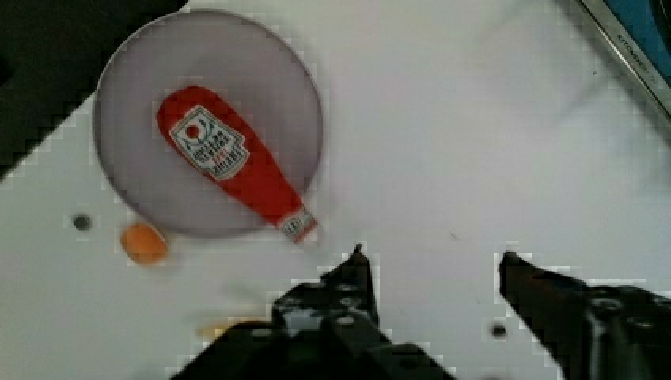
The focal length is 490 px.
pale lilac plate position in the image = column 143, row 64
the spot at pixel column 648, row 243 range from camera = 52cm.
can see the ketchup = Yes.
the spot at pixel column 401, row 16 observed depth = 50cm.
